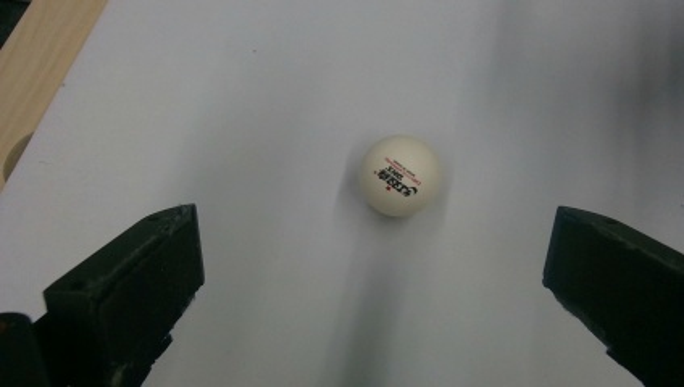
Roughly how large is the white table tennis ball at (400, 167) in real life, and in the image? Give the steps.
Real size ≈ 3.7 cm
Opposite edges: (400, 136), (400, 215)
Size in pixels = 215 − 136 = 79 px
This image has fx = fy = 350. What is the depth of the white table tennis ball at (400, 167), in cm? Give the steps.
Depth = focal length × real size ÷ size in pixels = 350 × 3.7 ÷ 79 = 16.4 cm
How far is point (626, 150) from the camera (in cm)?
19.1
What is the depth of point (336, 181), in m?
0.201
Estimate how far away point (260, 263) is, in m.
0.190
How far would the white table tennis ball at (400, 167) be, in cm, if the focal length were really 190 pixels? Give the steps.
Depth = focal length × real size ÷ size in pixels = 190 × 3.7 ÷ 79 = 8.9 cm
